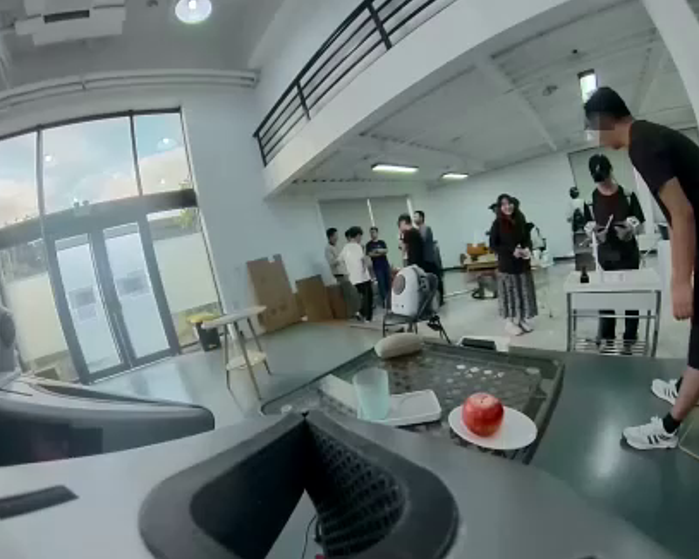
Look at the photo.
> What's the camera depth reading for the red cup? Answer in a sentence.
I can't tell, because I don't see any red cup.
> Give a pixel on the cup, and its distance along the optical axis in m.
x=371, y=393, 0.54m
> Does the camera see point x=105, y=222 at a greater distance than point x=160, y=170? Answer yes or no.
No
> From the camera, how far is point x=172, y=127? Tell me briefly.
3.61m or so.
